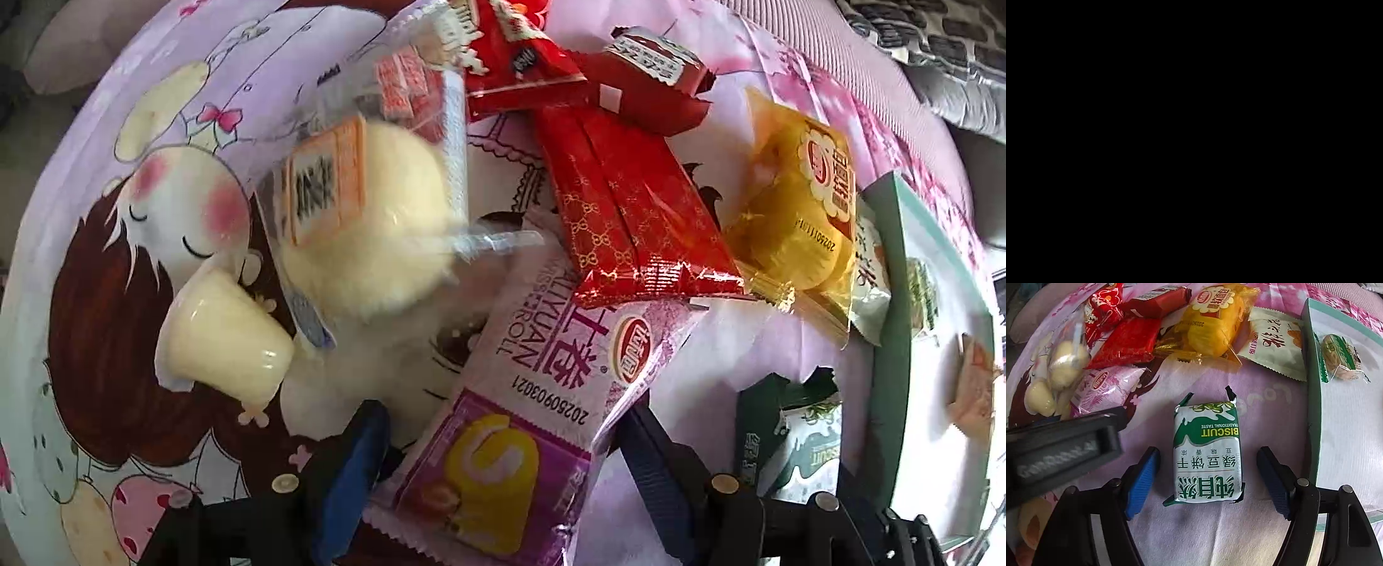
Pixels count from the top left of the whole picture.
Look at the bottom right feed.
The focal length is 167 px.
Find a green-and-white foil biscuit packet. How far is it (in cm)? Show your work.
Pixel: (1207, 451)
Edge pixels: (1173, 448), (1240, 442)
Span in pixels = √((1240 − 1173)² + (448 − 442)²) = 67 px
True span ≈ 4.0 cm
Depth = focal length × true span / span in pixels = 167 × 4.0 / 67 = 10.0 cm
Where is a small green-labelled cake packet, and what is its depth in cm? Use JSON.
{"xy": [1338, 357], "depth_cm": 11.6}
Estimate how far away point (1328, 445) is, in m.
0.109
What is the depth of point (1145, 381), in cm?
14.2
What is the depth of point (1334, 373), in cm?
12.4
